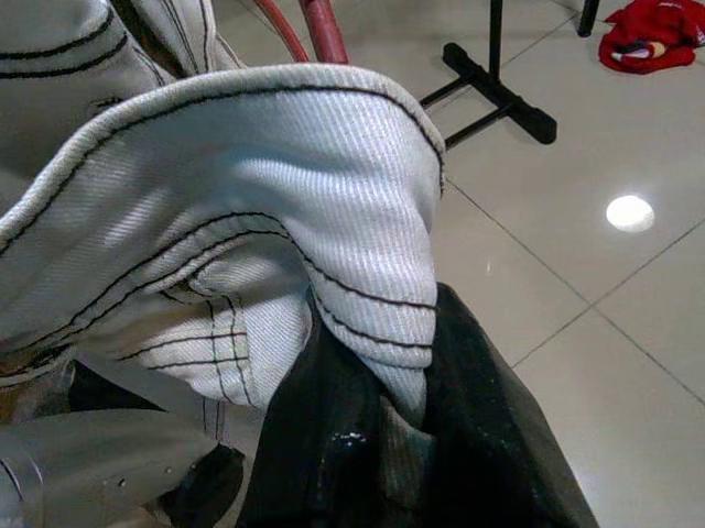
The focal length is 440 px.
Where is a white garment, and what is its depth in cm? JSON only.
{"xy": [167, 244], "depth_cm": 8.7}
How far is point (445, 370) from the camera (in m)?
0.063
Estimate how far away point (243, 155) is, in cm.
6.6
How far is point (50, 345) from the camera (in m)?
0.102
